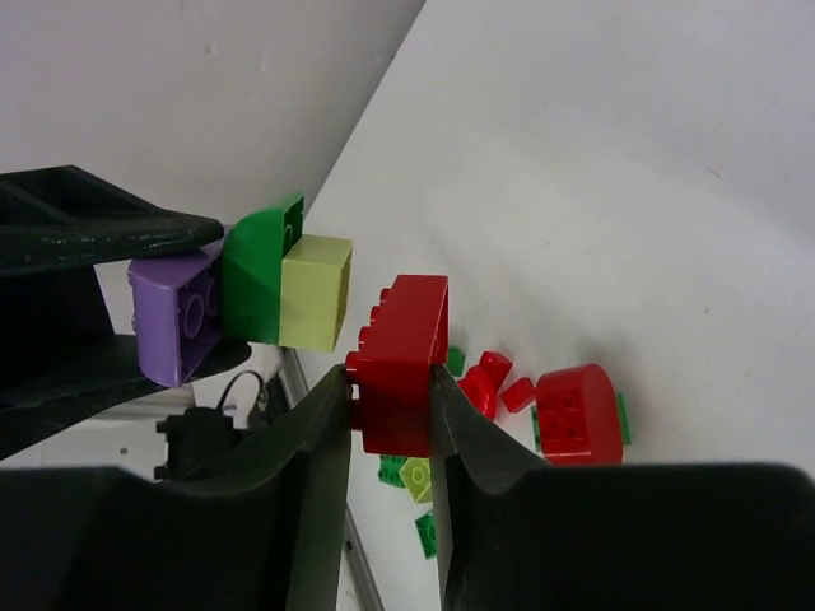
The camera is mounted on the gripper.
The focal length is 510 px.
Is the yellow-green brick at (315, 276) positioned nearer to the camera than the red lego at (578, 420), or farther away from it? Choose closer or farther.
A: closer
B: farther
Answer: A
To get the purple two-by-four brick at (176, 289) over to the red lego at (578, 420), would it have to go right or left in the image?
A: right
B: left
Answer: A
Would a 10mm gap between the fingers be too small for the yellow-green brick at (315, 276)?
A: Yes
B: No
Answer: A
